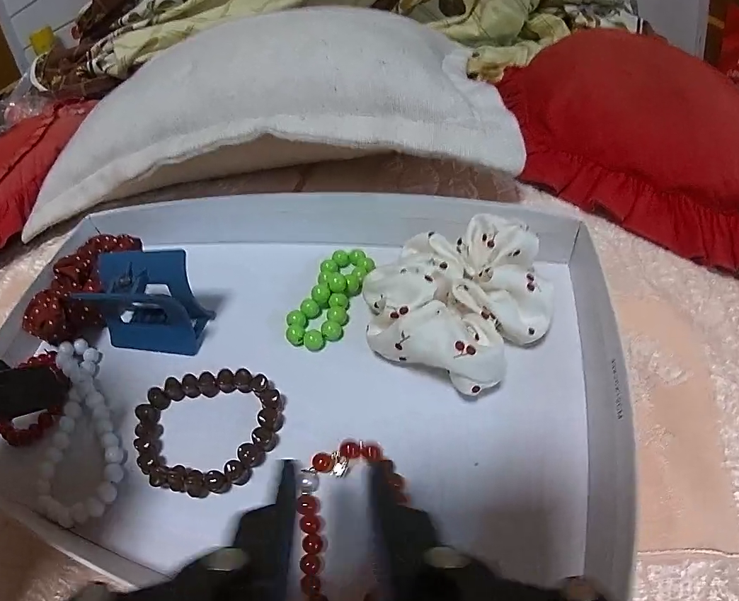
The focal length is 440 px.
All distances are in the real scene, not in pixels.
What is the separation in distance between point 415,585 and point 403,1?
0.827 metres

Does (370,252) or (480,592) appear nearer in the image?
(480,592)

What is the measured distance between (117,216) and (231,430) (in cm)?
19.6

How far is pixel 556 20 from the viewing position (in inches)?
25.71

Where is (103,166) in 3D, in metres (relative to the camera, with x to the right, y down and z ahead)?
(-0.211, -0.117, 0.297)

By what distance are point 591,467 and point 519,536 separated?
1.65 inches

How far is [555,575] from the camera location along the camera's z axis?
126 mm

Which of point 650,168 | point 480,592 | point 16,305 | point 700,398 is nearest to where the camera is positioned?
point 480,592

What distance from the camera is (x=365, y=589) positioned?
0.130 metres

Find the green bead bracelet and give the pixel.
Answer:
(328, 300)

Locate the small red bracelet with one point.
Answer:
(335,541)

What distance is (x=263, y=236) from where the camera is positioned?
26.9 centimetres

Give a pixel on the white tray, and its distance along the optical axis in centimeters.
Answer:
[597, 357], 17.8 centimeters

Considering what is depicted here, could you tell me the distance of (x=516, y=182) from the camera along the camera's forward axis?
295 millimetres

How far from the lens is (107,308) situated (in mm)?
215

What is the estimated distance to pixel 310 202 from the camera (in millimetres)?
248

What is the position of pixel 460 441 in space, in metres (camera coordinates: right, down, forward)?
(0.038, 0.056, 0.169)

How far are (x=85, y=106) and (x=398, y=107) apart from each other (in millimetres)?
471

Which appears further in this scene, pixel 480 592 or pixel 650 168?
pixel 650 168

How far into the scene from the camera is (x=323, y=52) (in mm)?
265
